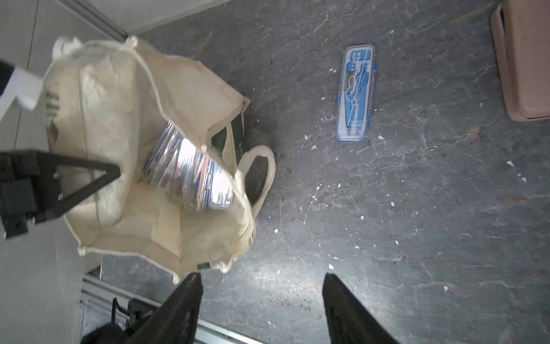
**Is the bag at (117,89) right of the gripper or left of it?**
left

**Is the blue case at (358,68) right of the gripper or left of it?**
right

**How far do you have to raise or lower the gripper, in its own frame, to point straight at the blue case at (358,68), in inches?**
3.5 in up

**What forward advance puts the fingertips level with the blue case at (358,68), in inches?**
12.6 in

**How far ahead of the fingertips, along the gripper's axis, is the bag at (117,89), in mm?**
193 mm

